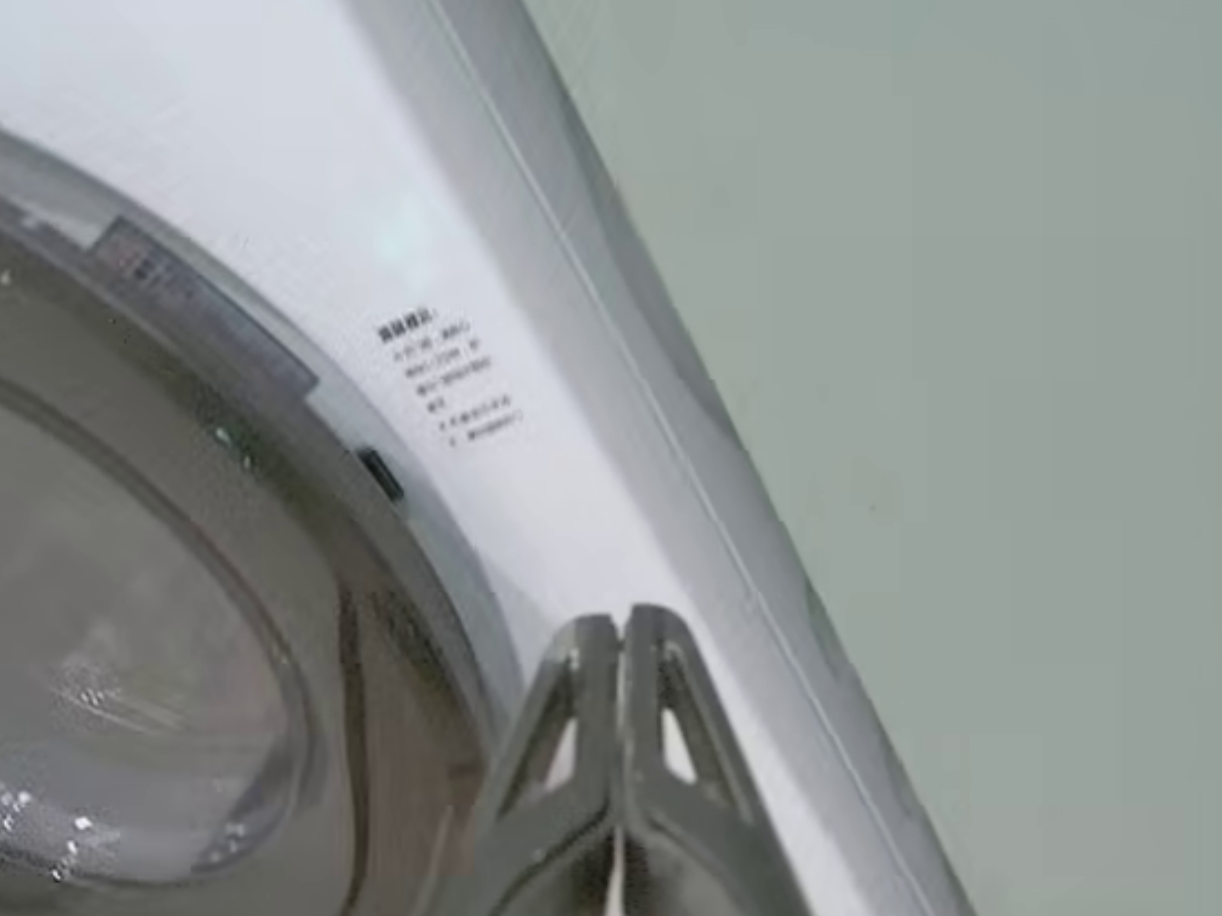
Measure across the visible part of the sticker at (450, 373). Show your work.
True span ~ 4.7 cm
Endpoints: (410, 309), (490, 436)
Span in the image = sqrt((490 - 410)**2 + (436 - 309)**2) = 150 px
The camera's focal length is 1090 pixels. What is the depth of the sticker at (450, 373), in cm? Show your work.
Distance from the camera = focal length * true span / span in the image = 1090 * 4.7 / 150 = 34.2 cm
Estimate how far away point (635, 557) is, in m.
0.362
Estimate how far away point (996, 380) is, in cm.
31.2
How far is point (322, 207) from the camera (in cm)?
31.3
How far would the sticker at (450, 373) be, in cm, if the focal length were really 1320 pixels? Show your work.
Distance from the camera = focal length * true span / span in the image = 1320 * 4.7 / 150 = 41.4 cm
